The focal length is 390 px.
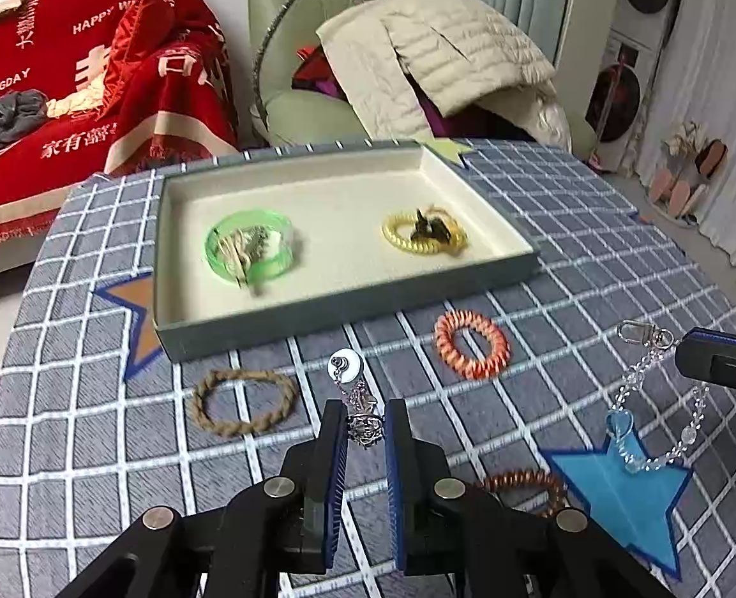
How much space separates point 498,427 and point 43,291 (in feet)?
1.214

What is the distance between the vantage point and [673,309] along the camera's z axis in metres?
0.319

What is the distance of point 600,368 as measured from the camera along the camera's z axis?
0.257 m

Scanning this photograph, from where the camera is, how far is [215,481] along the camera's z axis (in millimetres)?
180

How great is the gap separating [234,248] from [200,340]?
0.085 m

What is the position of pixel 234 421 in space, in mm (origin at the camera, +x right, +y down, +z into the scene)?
(-75, 68, 205)

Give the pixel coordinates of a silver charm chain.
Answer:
(355, 400)

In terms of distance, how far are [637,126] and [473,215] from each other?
7.954 ft

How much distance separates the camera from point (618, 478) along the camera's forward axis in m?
0.193

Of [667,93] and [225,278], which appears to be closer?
[225,278]

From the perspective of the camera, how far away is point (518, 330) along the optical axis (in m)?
0.278

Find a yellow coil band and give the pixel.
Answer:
(424, 233)

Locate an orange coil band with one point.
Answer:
(470,344)

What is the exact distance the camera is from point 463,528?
0.216 feet

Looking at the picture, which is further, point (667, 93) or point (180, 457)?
point (667, 93)

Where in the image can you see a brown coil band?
(523, 487)

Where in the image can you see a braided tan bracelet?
[242,400]

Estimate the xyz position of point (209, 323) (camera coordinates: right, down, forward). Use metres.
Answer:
(-0.092, 0.014, 0.217)

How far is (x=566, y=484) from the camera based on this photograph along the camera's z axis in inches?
7.54

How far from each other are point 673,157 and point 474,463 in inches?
95.50

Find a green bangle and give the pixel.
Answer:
[249,247]

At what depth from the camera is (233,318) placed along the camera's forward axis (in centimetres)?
22.1

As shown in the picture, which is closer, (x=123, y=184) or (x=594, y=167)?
(x=123, y=184)
